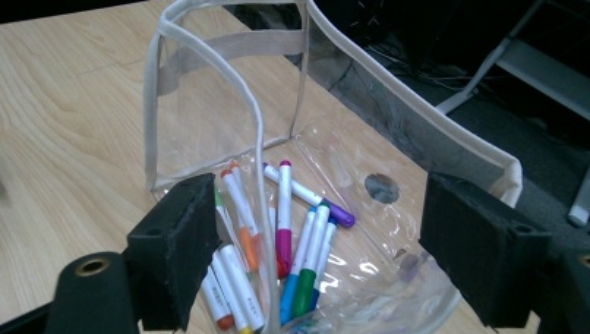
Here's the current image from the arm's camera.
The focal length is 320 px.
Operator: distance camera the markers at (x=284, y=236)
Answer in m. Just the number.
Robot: 0.341
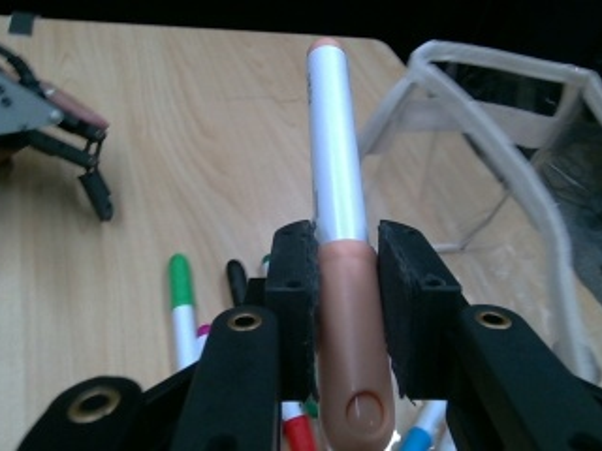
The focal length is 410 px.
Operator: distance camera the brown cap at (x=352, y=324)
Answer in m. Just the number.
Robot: 0.085
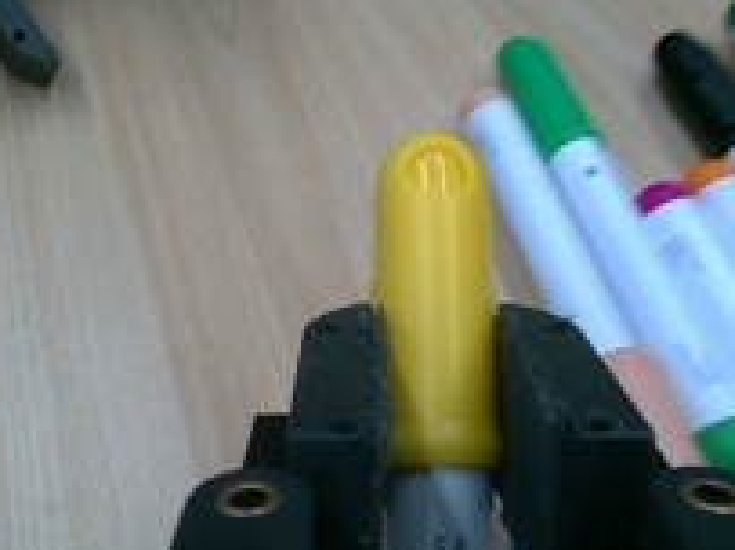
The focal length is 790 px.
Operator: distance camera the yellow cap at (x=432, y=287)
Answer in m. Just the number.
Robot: 0.108
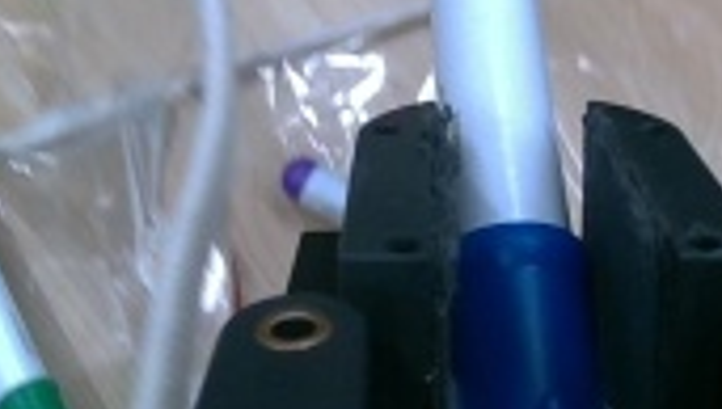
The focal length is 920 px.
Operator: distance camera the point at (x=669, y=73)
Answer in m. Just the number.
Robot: 0.358
